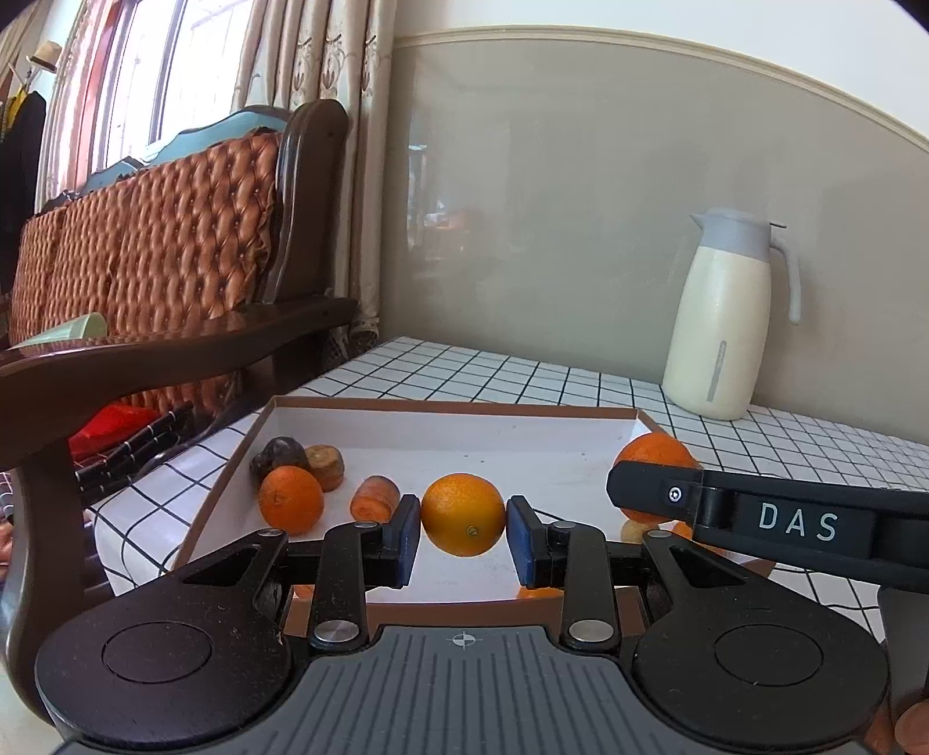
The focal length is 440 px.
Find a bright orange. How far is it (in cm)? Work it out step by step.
Location: (463, 514)
Edges: (463, 473), (463, 557)
Size in the image = 557 - 473 = 84 px
Physical size: about 2.9 cm
Distance = focal length * physical size / size in the image = 440 * 2.9 / 84 = 15.2 cm
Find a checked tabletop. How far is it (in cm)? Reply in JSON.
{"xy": [784, 442], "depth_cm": 44.4}
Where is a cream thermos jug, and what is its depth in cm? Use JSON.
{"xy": [723, 320], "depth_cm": 45.3}
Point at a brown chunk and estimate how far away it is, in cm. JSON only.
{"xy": [327, 465], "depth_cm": 29.2}
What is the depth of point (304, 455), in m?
0.28
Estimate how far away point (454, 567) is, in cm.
24.4
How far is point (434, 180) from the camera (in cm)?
64.0
